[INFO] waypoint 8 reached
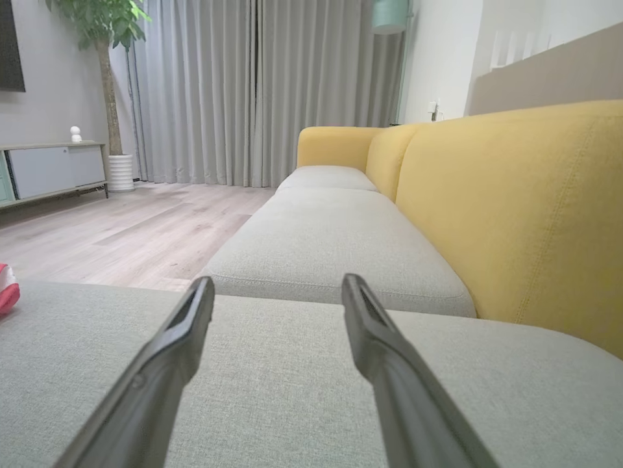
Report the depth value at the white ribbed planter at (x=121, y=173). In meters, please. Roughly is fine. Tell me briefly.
Depth: 3.0 m.
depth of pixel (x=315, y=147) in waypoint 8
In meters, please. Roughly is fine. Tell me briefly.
Close to 2.8 m.
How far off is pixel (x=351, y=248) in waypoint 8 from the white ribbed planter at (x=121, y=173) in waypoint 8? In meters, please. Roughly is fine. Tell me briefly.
~3.1 m
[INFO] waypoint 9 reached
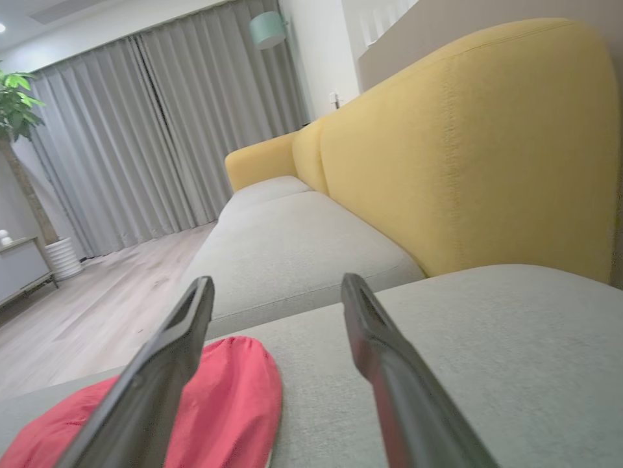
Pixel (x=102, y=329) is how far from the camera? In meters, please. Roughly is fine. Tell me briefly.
Close to 1.5 m.
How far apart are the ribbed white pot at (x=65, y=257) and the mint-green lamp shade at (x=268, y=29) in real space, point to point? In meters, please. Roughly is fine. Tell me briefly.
Close to 2.8 m.
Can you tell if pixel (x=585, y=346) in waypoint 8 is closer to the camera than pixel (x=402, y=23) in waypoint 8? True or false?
True
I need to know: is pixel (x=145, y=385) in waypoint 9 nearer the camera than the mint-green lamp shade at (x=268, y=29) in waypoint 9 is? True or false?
True
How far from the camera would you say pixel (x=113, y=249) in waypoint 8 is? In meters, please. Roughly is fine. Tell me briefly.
It's 1.6 m away.
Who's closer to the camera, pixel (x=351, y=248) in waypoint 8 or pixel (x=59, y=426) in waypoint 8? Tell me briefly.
The closer one is pixel (x=59, y=426) in waypoint 8.
